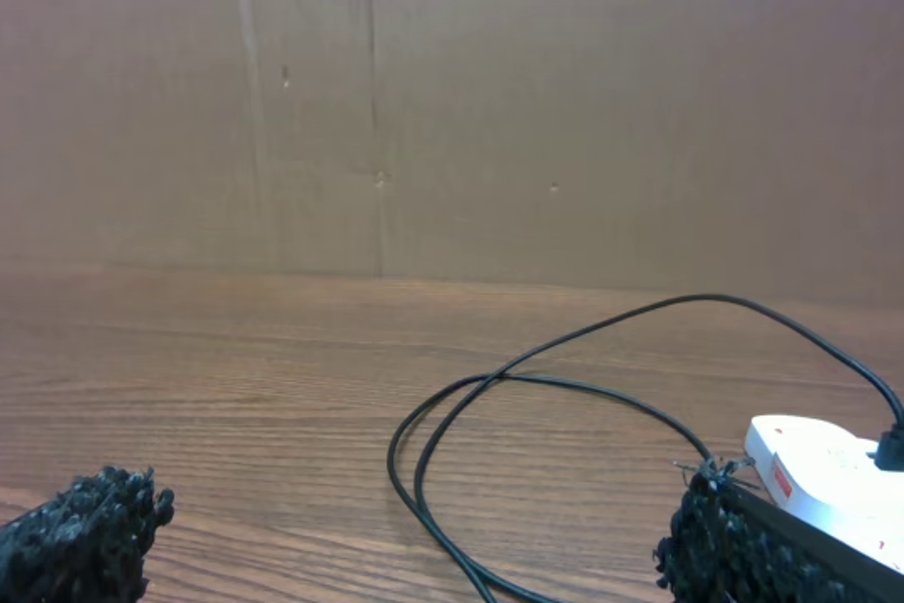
The white adapter at 878,508 left of the gripper? Yes or no?

No

Looking through the wrist camera, do I go up or down to face the white adapter at 878,508 head-on?

Camera frame says down.

